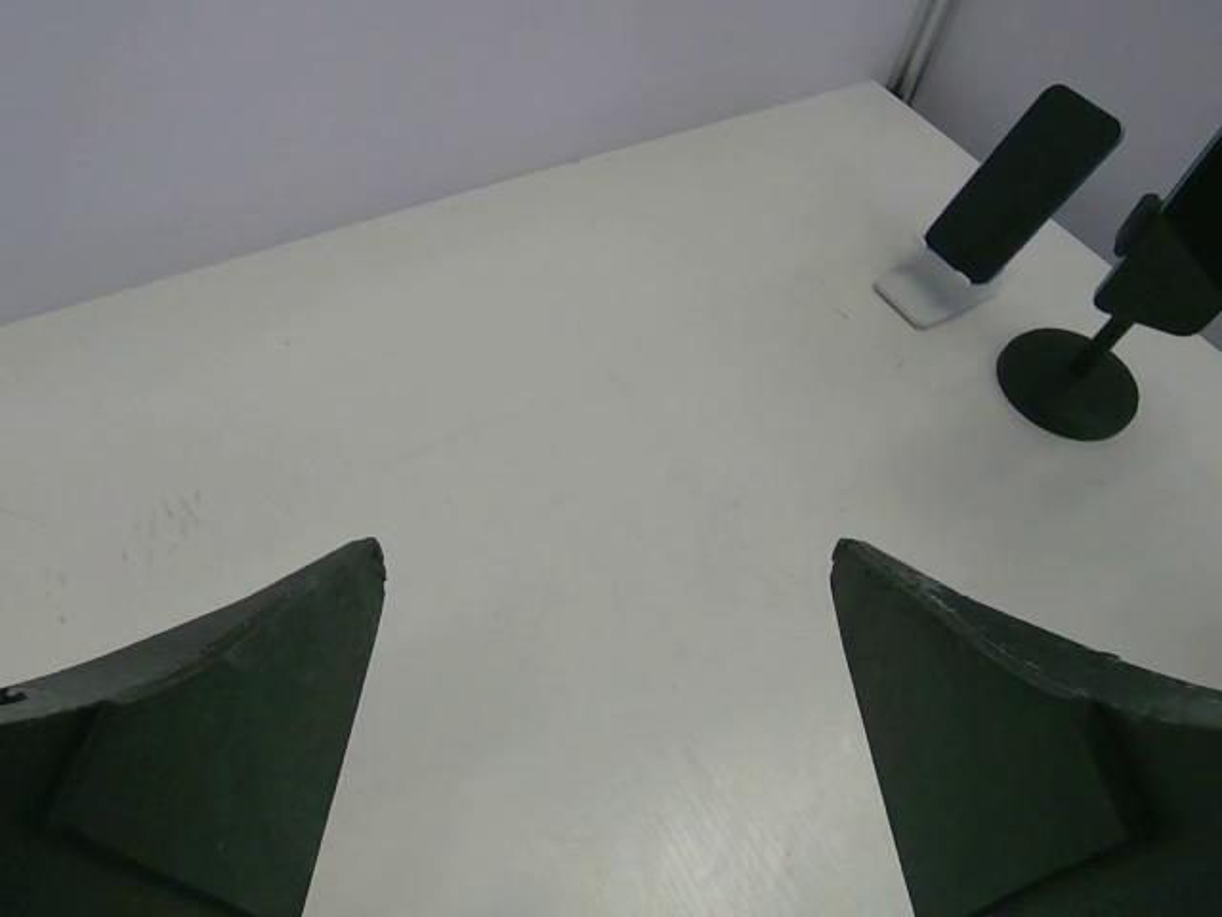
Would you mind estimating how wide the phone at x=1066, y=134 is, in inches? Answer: about 2.6 in
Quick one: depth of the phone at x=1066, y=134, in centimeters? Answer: about 55.5 cm
